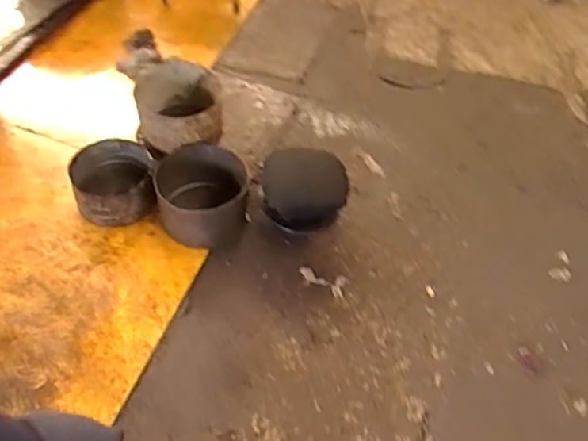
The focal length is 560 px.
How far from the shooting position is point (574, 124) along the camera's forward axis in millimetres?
2030

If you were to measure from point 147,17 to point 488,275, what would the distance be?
1698 mm

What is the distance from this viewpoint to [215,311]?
154.9 cm

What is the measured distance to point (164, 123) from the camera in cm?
165.7

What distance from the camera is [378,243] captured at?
1.757 meters

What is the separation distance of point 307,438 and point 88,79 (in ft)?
5.855

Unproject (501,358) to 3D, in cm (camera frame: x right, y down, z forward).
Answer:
(57.0, 37.8, 153.4)

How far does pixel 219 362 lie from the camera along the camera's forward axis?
1466 mm

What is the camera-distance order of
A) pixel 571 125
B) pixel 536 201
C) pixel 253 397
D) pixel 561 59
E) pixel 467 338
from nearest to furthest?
1. pixel 253 397
2. pixel 467 338
3. pixel 536 201
4. pixel 571 125
5. pixel 561 59

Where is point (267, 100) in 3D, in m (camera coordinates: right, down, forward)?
(-0.098, -0.445, 2.066)

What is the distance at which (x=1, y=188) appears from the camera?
5.826 feet

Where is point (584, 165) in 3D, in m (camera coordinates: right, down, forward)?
(1.016, -0.193, 1.953)

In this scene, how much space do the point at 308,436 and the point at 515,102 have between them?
4.861 feet

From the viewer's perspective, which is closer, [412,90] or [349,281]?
[349,281]

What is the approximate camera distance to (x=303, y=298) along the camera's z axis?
1593 mm

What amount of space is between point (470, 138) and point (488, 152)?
0.089m

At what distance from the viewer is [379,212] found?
5.993ft

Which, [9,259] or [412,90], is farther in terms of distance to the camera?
[412,90]

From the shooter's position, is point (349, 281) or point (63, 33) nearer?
point (349, 281)

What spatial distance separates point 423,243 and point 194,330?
745 mm

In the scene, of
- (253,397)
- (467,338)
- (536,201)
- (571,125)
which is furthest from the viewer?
(571,125)

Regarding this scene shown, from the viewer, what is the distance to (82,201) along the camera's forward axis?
165.3 cm

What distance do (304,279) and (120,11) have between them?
1.463 meters
